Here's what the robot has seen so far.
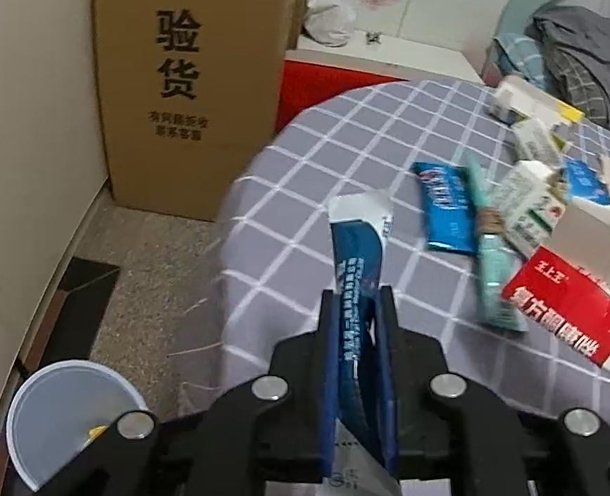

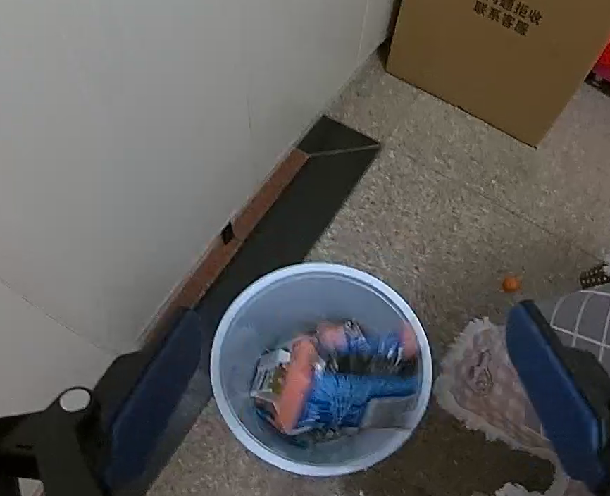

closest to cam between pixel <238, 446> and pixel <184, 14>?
pixel <184, 14>
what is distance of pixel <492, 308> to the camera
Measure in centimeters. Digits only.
76.9
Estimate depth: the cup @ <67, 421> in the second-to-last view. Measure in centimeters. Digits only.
67.5
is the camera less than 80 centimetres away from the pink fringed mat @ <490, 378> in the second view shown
yes
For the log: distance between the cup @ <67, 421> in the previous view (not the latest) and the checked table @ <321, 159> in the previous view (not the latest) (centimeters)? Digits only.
70.3
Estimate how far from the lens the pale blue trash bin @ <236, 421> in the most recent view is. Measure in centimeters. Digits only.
44.0
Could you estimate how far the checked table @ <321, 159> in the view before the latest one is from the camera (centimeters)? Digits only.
31.6
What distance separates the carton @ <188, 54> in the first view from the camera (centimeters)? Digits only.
87.4
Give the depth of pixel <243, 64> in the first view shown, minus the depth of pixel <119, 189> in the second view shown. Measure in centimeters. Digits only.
46.3
